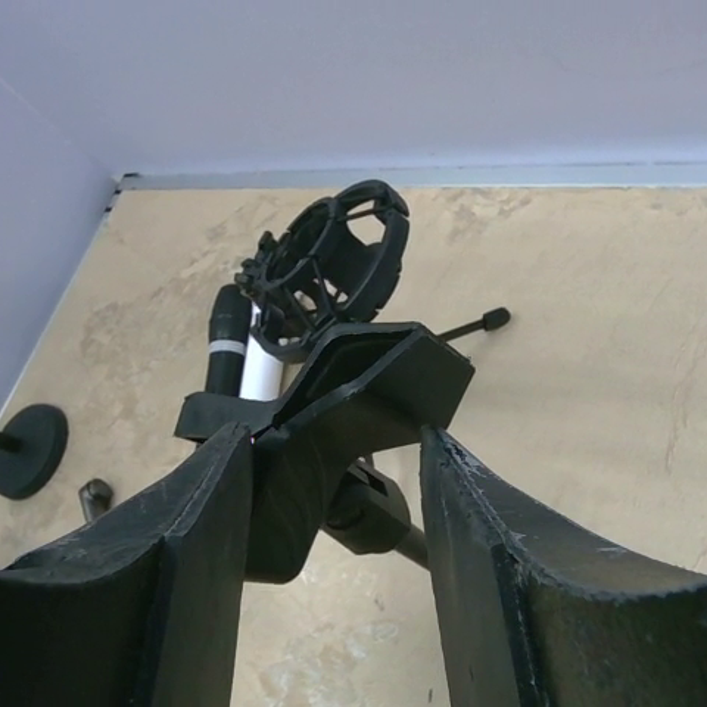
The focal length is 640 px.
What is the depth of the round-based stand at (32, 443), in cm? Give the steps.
Actual size ≈ 10.6 cm
Edges: (6, 496), (51, 406)
Size in the image = sqrt((51 - 6)^2 + (496 - 406)^2) = 101 px
Depth = focal length * actual size / size in the image = 640 * 10.6 / 101 = 67.2 cm
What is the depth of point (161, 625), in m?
0.080
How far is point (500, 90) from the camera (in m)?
0.501
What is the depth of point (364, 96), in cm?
56.3
